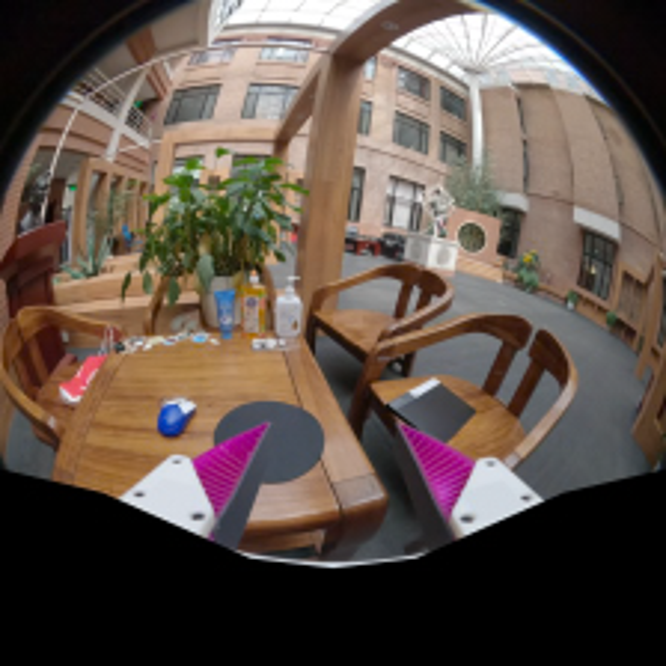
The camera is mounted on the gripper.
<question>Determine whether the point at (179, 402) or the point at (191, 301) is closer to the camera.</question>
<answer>Closer: the point at (179, 402)</answer>
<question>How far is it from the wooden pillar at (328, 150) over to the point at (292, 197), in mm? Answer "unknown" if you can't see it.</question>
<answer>Estimated: 4347 mm.</answer>
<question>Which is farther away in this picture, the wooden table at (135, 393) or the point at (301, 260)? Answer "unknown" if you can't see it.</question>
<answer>The point at (301, 260) lies farther out.</answer>
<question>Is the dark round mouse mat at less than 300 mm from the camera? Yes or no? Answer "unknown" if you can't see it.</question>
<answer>No</answer>
